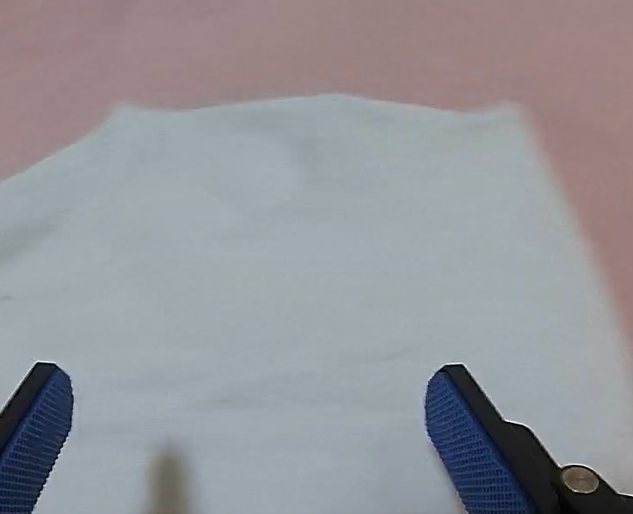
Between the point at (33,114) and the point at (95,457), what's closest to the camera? point at (95,457)
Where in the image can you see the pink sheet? (420,0)
